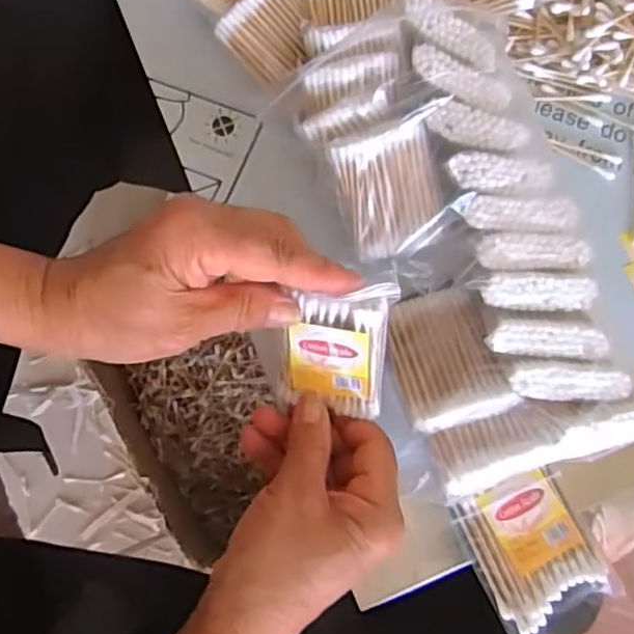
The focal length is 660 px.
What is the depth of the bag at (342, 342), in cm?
32.2
